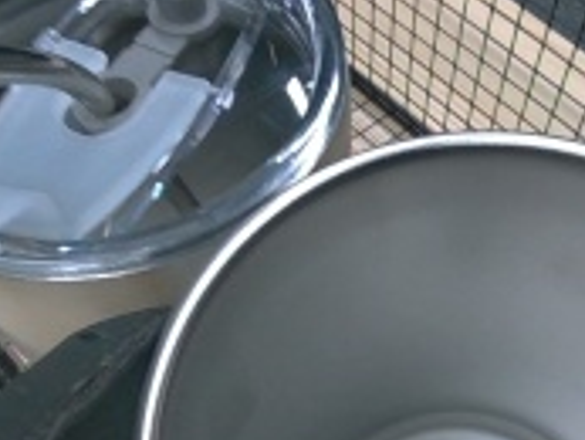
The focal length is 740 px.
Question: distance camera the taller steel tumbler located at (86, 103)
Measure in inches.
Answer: 5.7 inches

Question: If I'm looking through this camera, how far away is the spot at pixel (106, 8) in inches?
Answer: 6.4 inches

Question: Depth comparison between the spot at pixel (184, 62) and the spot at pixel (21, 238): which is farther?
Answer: the spot at pixel (184, 62)

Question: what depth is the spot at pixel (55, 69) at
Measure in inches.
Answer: 5.4 inches

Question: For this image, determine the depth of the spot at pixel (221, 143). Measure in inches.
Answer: 5.7 inches

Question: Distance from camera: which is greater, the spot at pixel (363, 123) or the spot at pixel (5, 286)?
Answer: the spot at pixel (363, 123)

